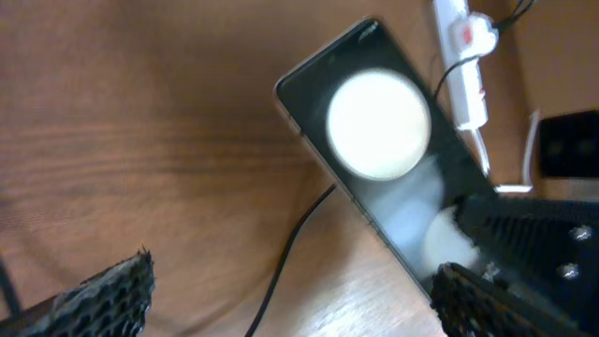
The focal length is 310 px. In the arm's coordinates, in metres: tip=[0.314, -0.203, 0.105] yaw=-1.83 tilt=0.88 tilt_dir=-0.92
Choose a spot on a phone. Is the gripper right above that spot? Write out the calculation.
Phone: at (402, 202)
Where the gripper would land: (184, 252)
Error right in the image ~ 0.077 m
Error up in the image ~ 0.029 m
Image right, in the arm's axes = (cos(yaw), sin(yaw)) = (cos(-1.83), sin(-1.83)) = (-0.256, -0.967)
Image up, in the arm's axes = (-sin(yaw), cos(yaw)) = (0.967, -0.256)
Move = error right * image right + error up * image up = 0.077 * (-0.256, -0.967) + 0.029 * (0.967, -0.256) = (0.008, -0.082) m
Goal = tip + move = (0.314, -0.203) + (0.008, -0.082) = (0.322, -0.285) m
Length of the move = sqrt(0.008**2 + (-0.082)**2) = 0.082 m
Lined up (within 0.02 m)? 0.082 >= 0.02, so no
